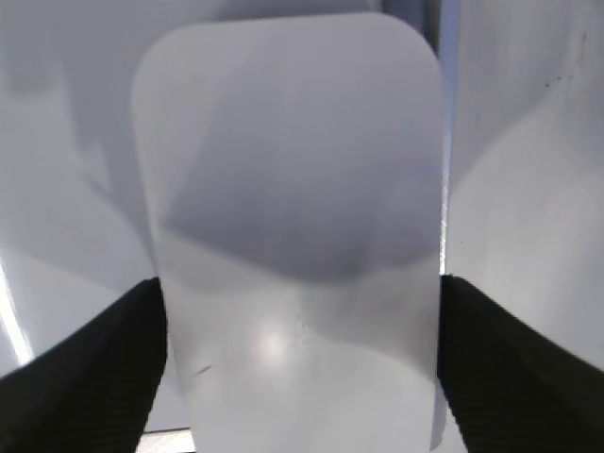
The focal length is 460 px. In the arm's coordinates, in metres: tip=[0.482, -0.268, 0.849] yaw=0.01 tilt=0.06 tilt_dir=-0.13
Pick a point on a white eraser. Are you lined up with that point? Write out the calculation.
White eraser: at (293, 227)
Spot straight below the gripper: (299, 306)
Gap right in the picture ≈ -0.002 m
Gap up in the picture ≈ 0.028 m
Picture right, in the arm's axes = (cos(yaw), sin(yaw)) = (cos(0.01), sin(0.01)) = (1.000, 0.010)
Picture up, in the arm's axes = (-sin(yaw), cos(yaw)) = (-0.010, 1.000)
Move = gap right · picture right + gap up · picture up = -0.002 · (1.000, 0.010) + 0.028 · (-0.010, 1.000) = (-0.002, 0.028) m
Goal = tip + move = (0.482, -0.268) + (-0.002, 0.028) = (0.480, -0.240) m
Distance to move = √((-0.002)² + 0.028²) = 0.028 m
Lined up (within 0.02 m)? 0.028 ≥ 0.02, so no
